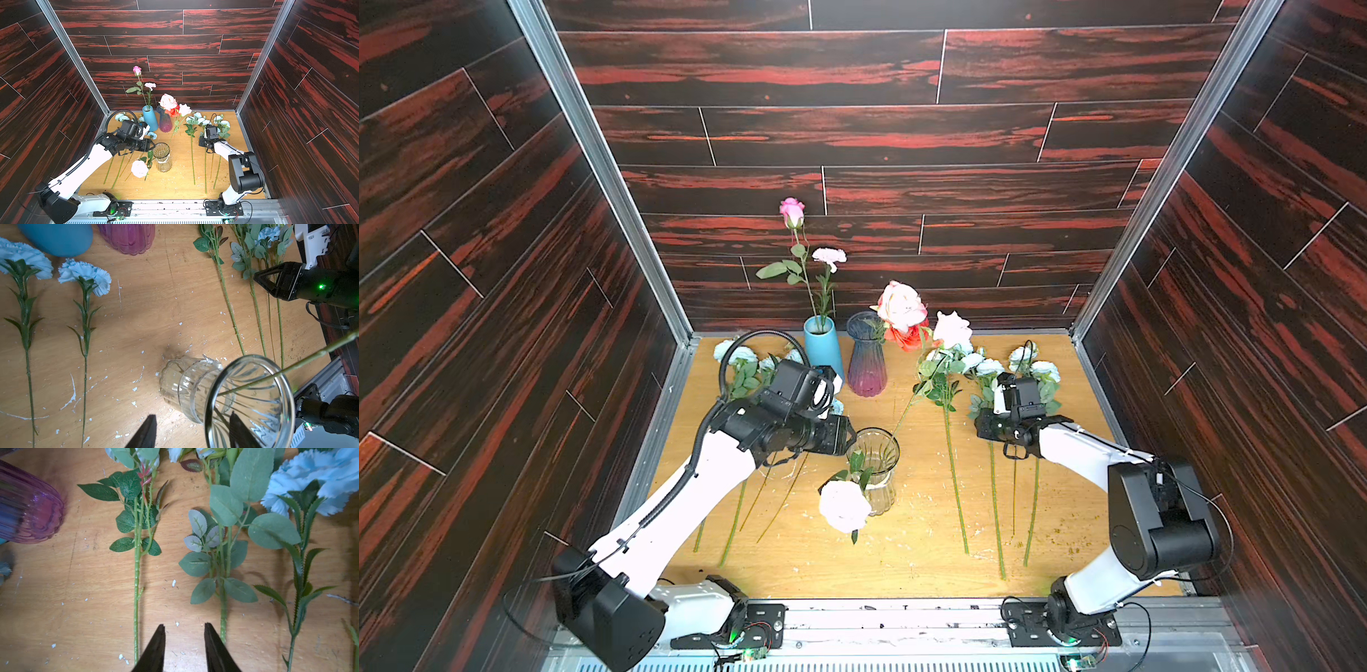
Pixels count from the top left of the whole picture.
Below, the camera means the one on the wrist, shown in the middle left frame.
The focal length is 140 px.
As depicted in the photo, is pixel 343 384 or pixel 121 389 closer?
pixel 121 389

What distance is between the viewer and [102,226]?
26.3 cm

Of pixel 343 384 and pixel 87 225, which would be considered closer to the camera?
pixel 87 225

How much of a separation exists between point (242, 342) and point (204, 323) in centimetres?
12.6

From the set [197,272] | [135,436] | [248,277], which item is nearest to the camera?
[135,436]

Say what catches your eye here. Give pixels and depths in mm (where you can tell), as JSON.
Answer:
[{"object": "blue flowers", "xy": [84, 275], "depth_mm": 235}, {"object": "clear glass vase", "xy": [180, 385]}]

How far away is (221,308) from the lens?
1.221 ft

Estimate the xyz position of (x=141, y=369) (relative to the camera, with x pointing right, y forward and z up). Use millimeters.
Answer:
(-77, 290, -65)

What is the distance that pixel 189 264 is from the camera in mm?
354

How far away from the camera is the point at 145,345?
0.978 feet

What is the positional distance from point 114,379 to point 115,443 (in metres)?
0.11

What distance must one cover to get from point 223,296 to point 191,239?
157 mm

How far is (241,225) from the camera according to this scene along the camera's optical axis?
389 millimetres

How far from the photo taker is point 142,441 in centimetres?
6.9

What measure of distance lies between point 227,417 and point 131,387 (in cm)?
21.0

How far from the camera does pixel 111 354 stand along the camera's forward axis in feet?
0.91

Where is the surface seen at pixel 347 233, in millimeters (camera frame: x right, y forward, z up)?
(545, 422, 313)

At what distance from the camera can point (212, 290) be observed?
36.8 centimetres
